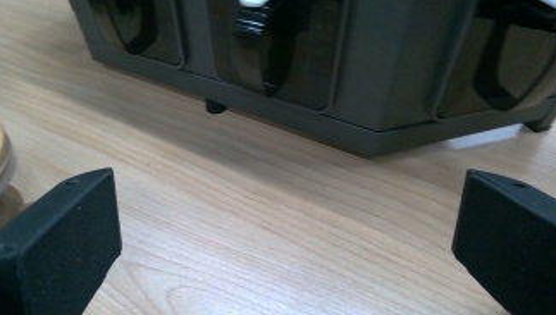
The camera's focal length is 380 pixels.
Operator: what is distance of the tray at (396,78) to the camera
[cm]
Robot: Approx. 16.4 centimetres
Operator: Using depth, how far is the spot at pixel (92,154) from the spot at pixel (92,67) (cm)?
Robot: Approx. 9.6 centimetres
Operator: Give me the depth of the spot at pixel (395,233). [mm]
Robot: Approx. 174 millimetres
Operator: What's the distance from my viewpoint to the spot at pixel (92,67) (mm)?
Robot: Approx. 268 millimetres
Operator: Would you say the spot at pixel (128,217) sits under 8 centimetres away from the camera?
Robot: No
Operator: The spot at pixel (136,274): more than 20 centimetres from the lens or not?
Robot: No
